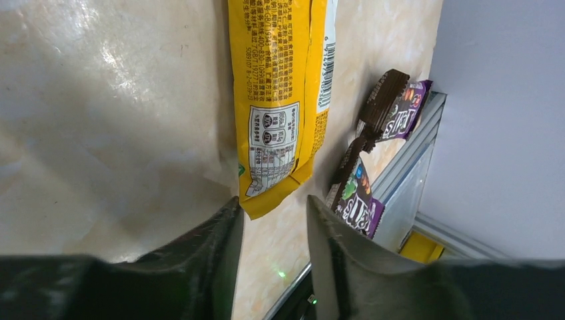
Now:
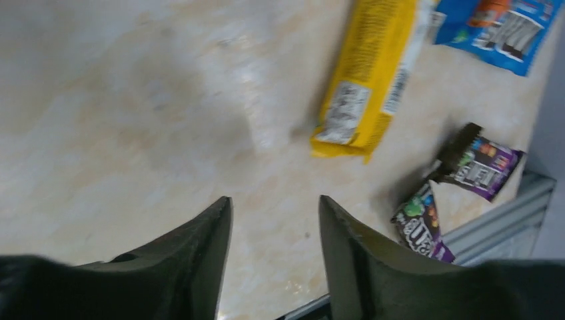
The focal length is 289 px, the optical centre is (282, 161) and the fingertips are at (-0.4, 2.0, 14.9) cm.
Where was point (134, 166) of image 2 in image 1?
out of view
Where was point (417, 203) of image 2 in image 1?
[350, 181]
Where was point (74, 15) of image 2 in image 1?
out of view
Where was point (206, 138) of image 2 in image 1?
out of view
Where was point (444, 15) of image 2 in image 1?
out of view
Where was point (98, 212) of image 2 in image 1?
out of view
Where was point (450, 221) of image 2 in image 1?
[374, 171]
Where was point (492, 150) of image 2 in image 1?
[411, 93]
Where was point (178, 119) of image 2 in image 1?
out of view
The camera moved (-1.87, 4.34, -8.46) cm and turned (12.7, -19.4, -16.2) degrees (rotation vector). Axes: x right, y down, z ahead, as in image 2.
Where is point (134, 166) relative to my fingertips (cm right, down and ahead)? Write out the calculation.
Match in image 1: out of view, so can't triangulate
Estimated depth ≈ 17.3 cm
Right of the camera = (x - centre x) · depth / focal length = (134 - 282) · 17.3 / 289 = -8.9 cm
Down from the camera = (y - centre y) · depth / focal length = (166 - 161) · 17.3 / 289 = 0.3 cm
From the fingertips = (right, down, depth) - fingertips = (-8.9, 0.3, 17.3) - (-0.4, 2.0, 14.9) = (-8.5, -1.7, 2.4) cm
Would the fingertips close on that exact spot? no
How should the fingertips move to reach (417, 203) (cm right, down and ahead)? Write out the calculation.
Match in image 1: (350, 181)
Lens distortion: small
With the camera's turn undone = (350, 181) rotated by (-12.7, 19.4, 16.2) degrees = (452, 294)
Shift in y = 294 - 203 = 91 px
Pixels from centre = 294 - 161 = 133 px
Depth = (focal length · move down - pixels from centre · move ahead) / shift = (289 · 4.34 - 133 · (-8.46)) / 91 = (1254.26 - (-1125.18)) / 91 = 2379.44 / 91 = 26.1 cm
Right of the camera = (x - centre x) · depth / focal length = (417 - 282) · 26.1 / 289 = 12.2 cm
Down from the camera = (y - centre y) · depth / focal length = (203 - 161) · 26.1 / 289 = 3.8 cm
From the fingertips = (right, down, depth) - fingertips = (12.2, 3.8, 26.1) - (-0.4, 2.0, 14.9) = (12.6, 1.8, 11.2) cm
Would the fingertips close on that exact spot? no
